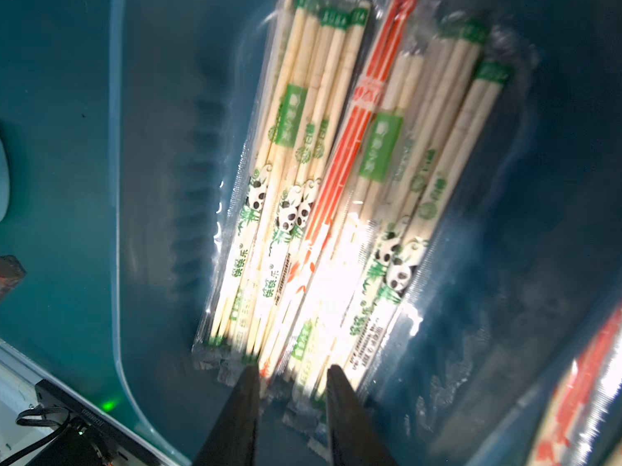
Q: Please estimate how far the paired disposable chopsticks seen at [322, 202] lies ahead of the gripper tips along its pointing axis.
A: Around 6.3 centimeters forward.
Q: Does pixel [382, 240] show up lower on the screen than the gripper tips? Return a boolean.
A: False.
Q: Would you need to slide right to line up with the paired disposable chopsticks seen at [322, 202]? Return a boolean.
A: true
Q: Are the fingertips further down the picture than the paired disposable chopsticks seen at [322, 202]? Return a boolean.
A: True.
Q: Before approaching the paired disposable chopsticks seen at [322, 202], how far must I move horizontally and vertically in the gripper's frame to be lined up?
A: Move the gripper 1.7 centimeters right and 4.1 centimeters up.
